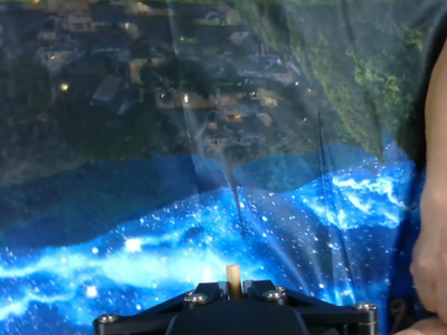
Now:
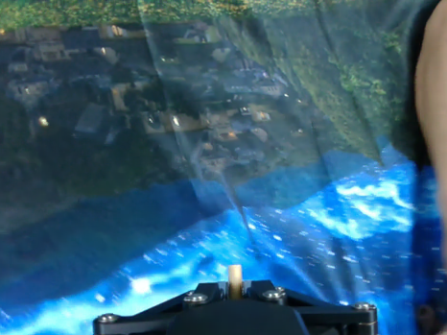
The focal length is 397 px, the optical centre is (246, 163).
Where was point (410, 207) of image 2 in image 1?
[401, 205]
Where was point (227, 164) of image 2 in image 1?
[229, 144]
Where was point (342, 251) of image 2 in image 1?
[328, 238]
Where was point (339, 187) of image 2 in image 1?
[334, 178]
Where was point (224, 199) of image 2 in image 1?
[221, 177]
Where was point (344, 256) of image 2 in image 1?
[329, 243]
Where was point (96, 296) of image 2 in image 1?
[91, 248]
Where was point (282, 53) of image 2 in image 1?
[300, 41]
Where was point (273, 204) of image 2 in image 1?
[267, 187]
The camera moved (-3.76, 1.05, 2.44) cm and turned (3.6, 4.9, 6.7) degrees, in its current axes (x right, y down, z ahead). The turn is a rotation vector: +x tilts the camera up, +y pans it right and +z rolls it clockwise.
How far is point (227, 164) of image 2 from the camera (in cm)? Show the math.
Match in image 1: (229, 144)
Lens distortion: small
Without the rotation = (229, 144) rotated by (-3.6, -4.9, -6.7) degrees = (194, 173)
Shift in x = 194 - 227 = -33 px
Pixels from centre = 194 - 246 = -52 px
Depth = (focal length * move right - pixels from centre * move ahead) / shift = (397 * (-3.76) - (-52) * 2.44) / (-33) = (-1492.72 - (-126.88)) / (-33) = -1365.84 / (-33) = 41.4 cm
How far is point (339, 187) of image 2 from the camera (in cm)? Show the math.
Match in image 1: (334, 178)
Lens distortion: small
Without the rotation = (334, 178) rotated by (-3.6, -4.9, -6.7) degrees = (302, 194)
Shift in x = 302 - 339 = -37 px
Pixels from centre = 302 - 246 = 56 px
Depth = (focal length * move right - pixels from centre * move ahead) / shift = (397 * (-3.76) - 56 * 2.44) / (-37) = (-1492.72 - 136.64) / (-37) = -1629.36 / (-37) = 44.0 cm
